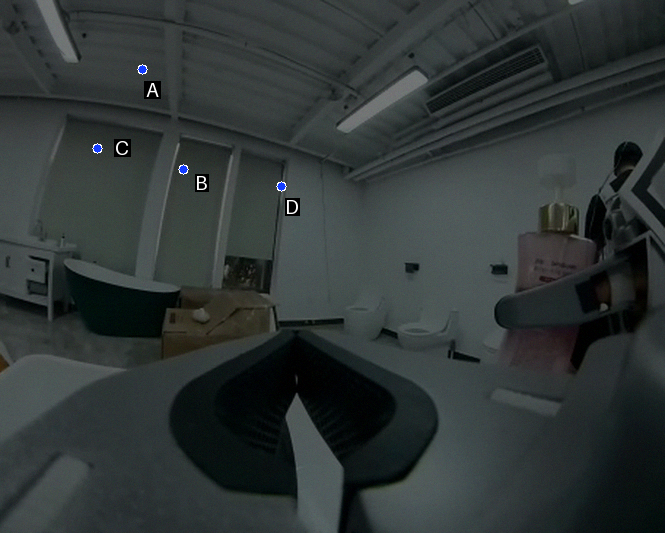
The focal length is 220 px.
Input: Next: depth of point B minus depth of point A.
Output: 115 cm
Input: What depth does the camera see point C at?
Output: 161 cm
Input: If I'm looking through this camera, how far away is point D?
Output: 321 cm
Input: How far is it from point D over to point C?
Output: 278 cm
